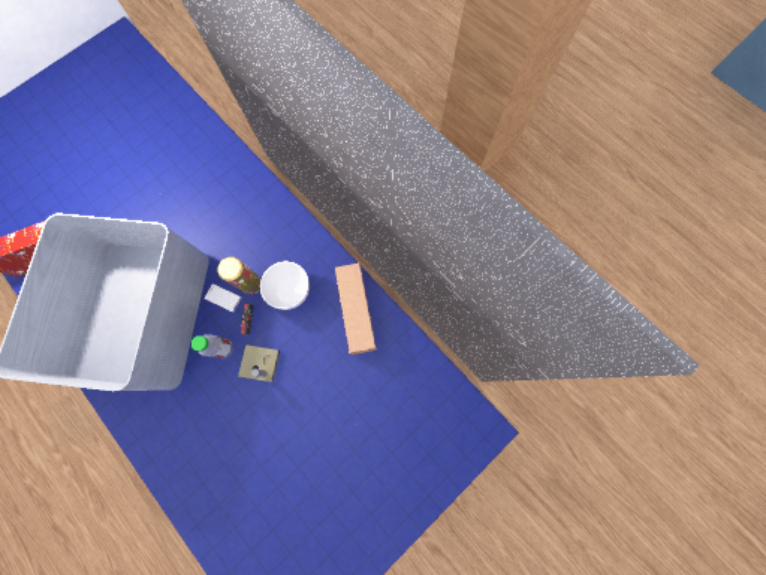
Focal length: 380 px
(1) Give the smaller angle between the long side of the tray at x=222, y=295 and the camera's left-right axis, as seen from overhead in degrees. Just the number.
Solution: 25
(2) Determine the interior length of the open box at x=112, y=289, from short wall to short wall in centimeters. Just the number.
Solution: 32.9
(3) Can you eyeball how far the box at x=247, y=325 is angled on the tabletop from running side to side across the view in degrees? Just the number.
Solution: 88
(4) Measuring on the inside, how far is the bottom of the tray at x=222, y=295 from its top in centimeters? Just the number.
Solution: 0.8
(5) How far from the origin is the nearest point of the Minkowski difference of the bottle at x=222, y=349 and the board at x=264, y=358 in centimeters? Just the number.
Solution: 3.2
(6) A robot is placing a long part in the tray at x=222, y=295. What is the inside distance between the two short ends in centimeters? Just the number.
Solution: 7.2
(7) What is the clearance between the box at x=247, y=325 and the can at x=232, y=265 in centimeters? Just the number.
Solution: 2.6
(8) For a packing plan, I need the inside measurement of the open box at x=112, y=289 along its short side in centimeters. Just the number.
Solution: 25.8
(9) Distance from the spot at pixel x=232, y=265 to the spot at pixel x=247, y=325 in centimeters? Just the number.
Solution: 15.6
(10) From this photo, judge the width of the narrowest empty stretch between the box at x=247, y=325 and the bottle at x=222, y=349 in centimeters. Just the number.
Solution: 3.4
